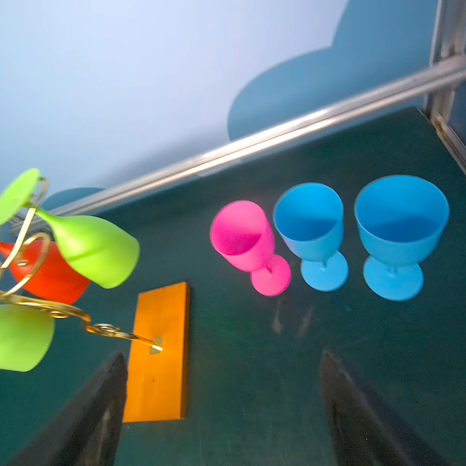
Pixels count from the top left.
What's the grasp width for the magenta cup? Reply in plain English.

The breadth of the magenta cup is about 7.0 cm.

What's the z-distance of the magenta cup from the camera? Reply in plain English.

The z-distance from the camera to the magenta cup is 42.8 cm.

